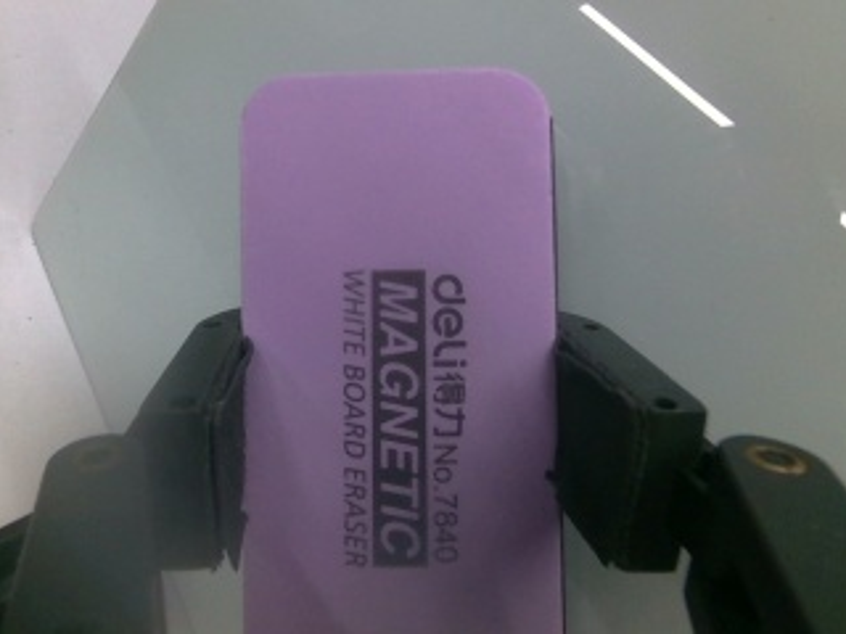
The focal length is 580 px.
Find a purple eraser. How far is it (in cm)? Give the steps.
Position in the image: (403, 542)
Edges: (255, 352), (551, 352)
Apparent size = 551 - 255 = 296 px
Actual size ≈ 4.5 cm
Distance = focal length · actual size / apparent size = 580 · 4.5 / 296 = 8.8 cm
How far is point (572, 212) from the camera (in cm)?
11.7
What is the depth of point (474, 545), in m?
0.09
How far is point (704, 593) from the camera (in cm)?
6.6
